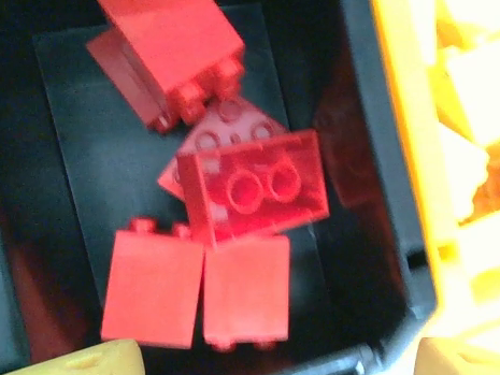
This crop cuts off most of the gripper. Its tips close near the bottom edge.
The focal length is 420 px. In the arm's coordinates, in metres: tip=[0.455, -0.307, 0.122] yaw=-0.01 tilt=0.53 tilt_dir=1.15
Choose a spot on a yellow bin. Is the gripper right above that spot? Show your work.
Yellow bin: at (400, 107)
Going straight down, the gripper lands at: (238, 304)
Error right in the picture ≈ 0.041 m
Error up in the picture ≈ 0.062 m
Picture right, in the arm's axes = (cos(yaw), sin(yaw)) = (cos(-0.01), sin(-0.01)) = (1.000, -0.010)
Picture up, in the arm's axes = (-sin(yaw), cos(yaw)) = (0.010, 1.000)
Move = error right × picture right + error up × picture up = 0.041 × (1.000, -0.010) + 0.062 × (0.010, 1.000) = (0.042, 0.062) m
Target = tip + move = (0.455, -0.307) + (0.042, 0.062) = (0.497, -0.245) m
Distance to move = √(0.042² + 0.062²) = 0.075 m
Lined up (within 0.02 m)? 0.075 ≥ 0.02, so no
